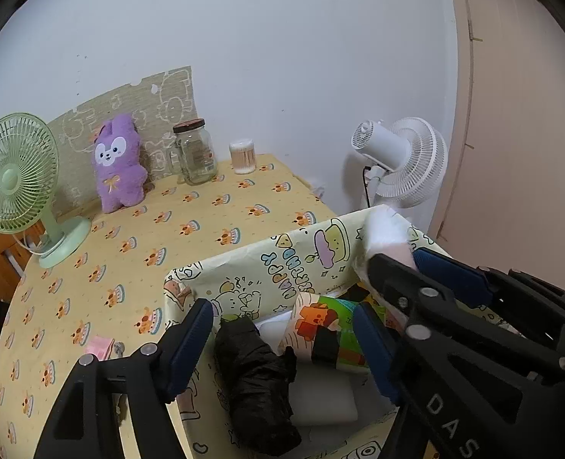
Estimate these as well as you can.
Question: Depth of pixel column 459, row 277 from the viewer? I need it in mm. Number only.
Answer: 94

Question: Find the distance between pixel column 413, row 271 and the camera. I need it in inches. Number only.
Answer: 3.6

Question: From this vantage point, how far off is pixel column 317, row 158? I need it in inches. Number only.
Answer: 28.1

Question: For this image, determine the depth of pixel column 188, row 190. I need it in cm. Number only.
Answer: 48.8

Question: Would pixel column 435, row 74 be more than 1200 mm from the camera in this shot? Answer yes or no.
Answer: No.

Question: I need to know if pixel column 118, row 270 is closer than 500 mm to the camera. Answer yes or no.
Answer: Yes.

